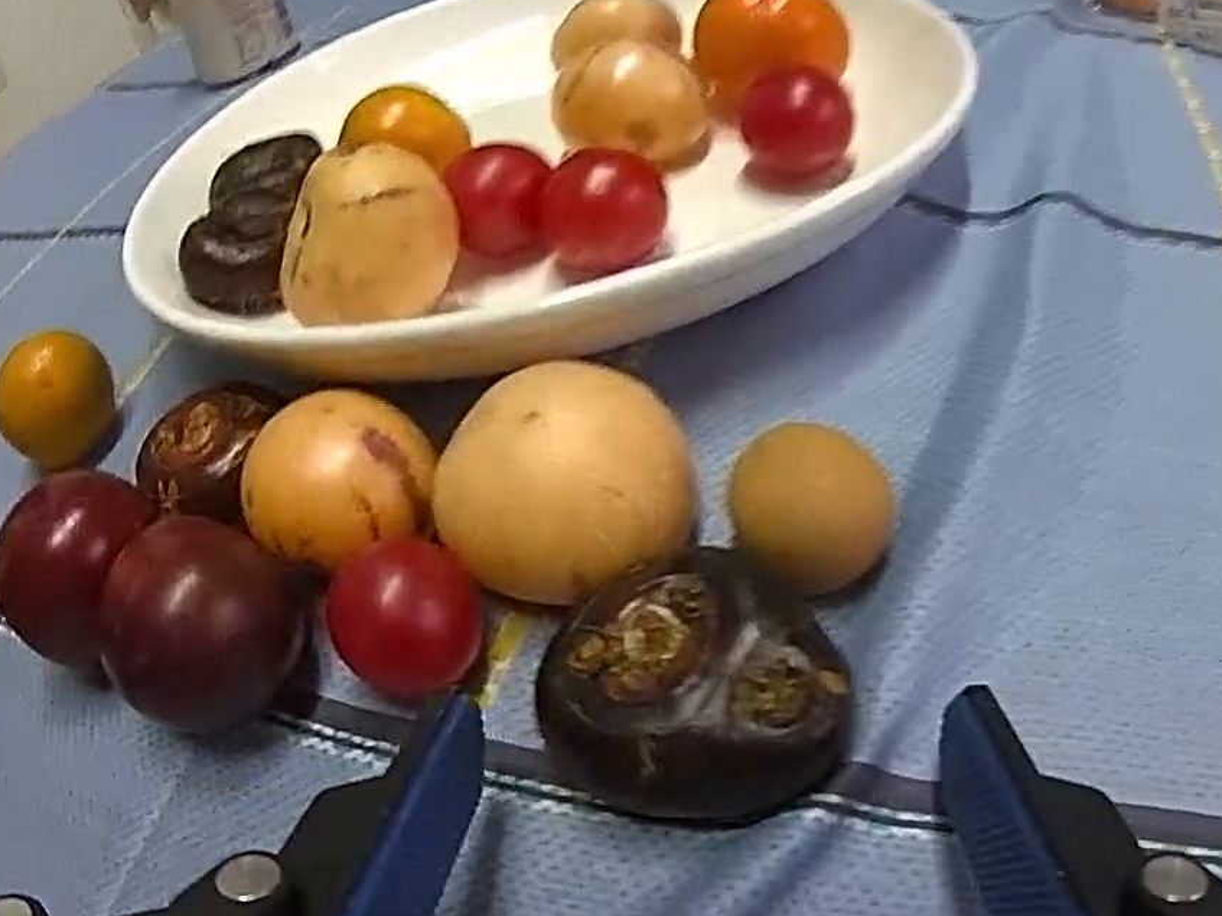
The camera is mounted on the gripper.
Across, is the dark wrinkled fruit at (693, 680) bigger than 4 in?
no
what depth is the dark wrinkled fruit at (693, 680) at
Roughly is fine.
about 5 in
